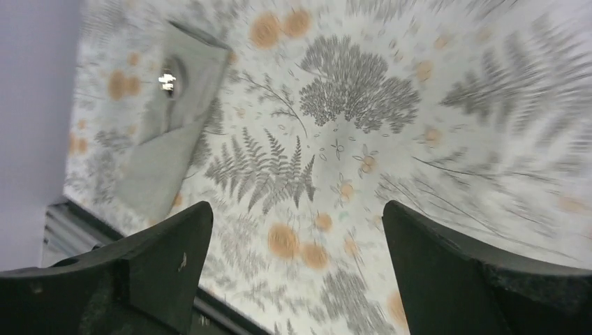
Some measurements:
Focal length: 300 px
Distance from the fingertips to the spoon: 34.6 cm.
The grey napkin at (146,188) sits 37.6 cm from the gripper's fingertips.
